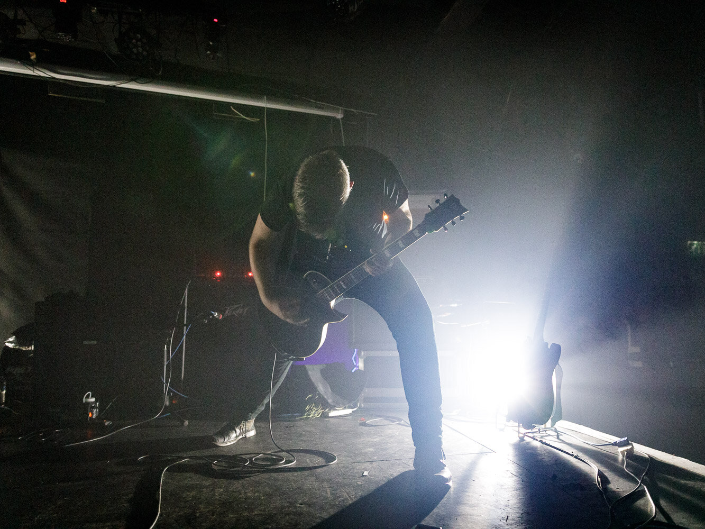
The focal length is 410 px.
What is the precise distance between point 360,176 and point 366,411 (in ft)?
8.04

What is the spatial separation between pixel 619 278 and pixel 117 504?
777 centimetres

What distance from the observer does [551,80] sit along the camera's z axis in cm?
487

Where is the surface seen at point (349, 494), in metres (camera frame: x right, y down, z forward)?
(-0.01, 0.96, 1.70)

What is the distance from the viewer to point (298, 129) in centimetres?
626

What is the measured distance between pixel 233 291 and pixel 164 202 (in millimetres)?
2181

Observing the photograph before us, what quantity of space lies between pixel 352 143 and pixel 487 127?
1910 millimetres

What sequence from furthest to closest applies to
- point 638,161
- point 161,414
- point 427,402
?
point 638,161
point 161,414
point 427,402

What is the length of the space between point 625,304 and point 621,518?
700 cm

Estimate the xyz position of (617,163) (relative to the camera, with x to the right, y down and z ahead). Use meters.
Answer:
(3.79, -1.45, 5.69)

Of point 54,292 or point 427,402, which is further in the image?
point 54,292

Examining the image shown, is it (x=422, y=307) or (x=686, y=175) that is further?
(x=686, y=175)

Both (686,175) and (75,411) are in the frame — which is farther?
(686,175)

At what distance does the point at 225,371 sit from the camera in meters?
3.91

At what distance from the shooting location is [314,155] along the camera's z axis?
2237 mm

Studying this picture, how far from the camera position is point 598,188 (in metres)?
5.86

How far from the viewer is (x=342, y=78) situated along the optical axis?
5727 millimetres

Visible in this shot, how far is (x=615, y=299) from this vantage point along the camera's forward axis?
23.3 feet

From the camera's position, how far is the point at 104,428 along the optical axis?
3172mm

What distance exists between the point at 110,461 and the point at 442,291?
3445 mm

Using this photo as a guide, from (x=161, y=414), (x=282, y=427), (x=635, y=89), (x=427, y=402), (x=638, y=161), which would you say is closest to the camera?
(x=427, y=402)

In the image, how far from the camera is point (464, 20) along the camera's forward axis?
440 centimetres

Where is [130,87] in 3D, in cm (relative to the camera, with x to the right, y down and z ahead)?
(-253, -202, 477)
